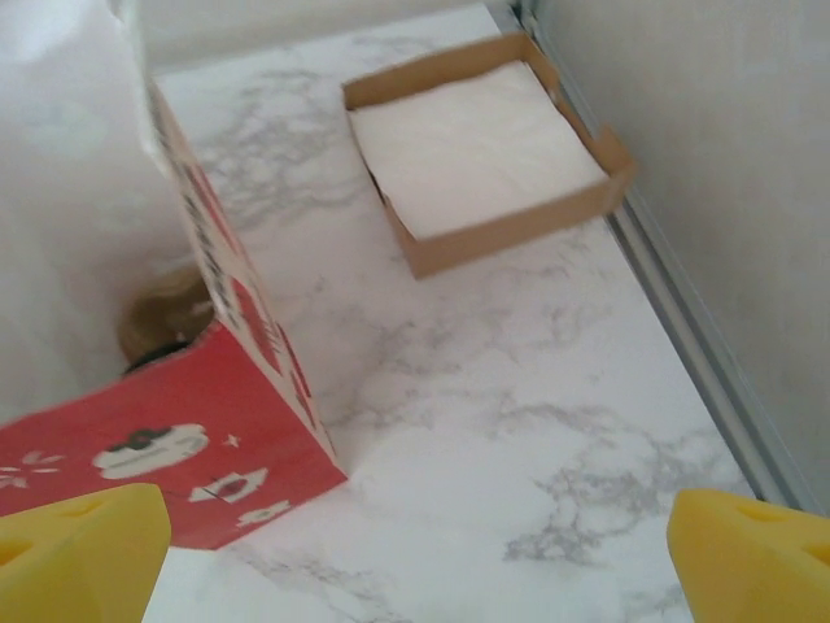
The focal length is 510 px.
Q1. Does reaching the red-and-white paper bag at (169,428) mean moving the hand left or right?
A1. left

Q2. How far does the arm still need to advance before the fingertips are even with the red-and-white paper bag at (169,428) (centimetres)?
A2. 8.4 cm

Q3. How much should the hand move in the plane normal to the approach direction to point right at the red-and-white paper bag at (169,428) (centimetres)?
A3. left by 9.3 cm, down by 4.5 cm

